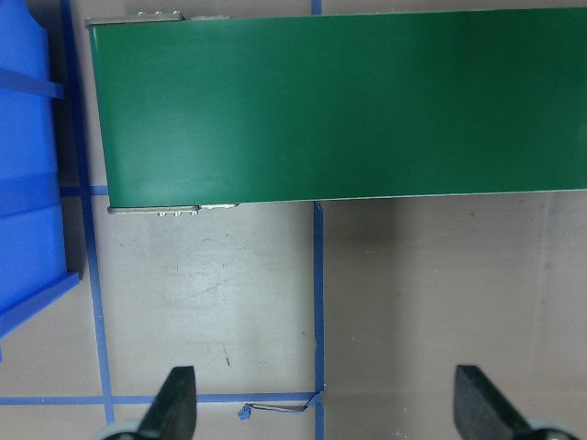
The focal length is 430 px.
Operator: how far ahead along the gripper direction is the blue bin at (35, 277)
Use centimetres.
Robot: For the fingertips to be even with the blue bin at (35, 277), the arm must advance 22.7 centimetres.
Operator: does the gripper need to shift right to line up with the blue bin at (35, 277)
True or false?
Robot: false
